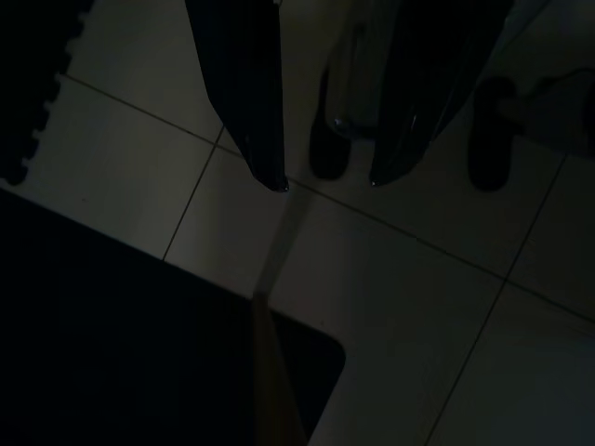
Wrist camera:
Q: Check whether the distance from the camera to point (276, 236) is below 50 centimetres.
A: No
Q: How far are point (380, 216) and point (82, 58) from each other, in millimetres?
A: It's about 599 millimetres.
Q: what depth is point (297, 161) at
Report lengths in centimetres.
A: Approximately 66.6 centimetres.
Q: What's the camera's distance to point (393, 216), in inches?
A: About 26.6 inches from the camera.
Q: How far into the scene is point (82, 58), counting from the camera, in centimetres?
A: Around 64.1 centimetres.
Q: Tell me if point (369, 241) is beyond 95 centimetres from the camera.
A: No
